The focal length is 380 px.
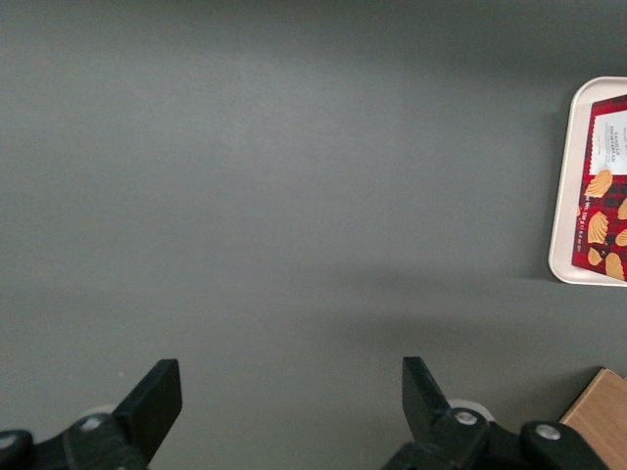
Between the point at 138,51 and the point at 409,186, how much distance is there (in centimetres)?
40.6

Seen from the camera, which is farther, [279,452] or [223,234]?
[279,452]

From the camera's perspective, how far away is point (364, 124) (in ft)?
1.65

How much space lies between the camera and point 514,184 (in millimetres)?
504

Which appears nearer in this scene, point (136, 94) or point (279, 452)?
point (136, 94)

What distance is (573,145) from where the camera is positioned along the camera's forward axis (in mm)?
490

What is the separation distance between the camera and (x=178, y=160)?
1.723 ft

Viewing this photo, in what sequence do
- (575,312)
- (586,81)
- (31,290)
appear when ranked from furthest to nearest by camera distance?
(31,290) → (575,312) → (586,81)

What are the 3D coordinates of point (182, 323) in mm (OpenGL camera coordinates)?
(-200, -125, -566)

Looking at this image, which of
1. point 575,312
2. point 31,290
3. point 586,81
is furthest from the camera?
point 31,290

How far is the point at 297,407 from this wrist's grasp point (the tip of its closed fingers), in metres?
0.46

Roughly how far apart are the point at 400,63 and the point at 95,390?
0.66 m

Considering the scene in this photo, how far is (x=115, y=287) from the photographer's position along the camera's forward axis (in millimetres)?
563

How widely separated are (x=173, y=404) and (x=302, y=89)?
44.5 cm

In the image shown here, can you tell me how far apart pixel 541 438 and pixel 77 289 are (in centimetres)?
63.0

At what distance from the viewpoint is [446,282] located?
532mm

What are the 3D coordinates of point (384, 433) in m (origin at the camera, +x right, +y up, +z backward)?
(0.104, -0.295, -0.576)

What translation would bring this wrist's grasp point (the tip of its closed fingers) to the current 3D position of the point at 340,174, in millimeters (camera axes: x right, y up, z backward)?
(45, 141, -352)

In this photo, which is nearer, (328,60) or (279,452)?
(328,60)

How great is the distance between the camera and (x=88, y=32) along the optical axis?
50.5 cm

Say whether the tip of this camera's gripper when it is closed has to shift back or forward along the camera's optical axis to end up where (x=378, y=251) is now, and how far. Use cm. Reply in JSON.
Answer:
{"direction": "forward", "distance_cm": 36.6}

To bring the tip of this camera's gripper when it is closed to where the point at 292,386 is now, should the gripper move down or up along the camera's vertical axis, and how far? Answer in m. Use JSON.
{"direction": "down", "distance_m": 0.168}

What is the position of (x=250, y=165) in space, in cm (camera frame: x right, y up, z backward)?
(-9.1, 10.2, -52.1)

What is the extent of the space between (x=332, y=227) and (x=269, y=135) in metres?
0.15

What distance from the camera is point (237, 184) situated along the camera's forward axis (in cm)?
52.6

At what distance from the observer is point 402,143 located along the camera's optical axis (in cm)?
50.4

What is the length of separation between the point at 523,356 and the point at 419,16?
0.49 metres
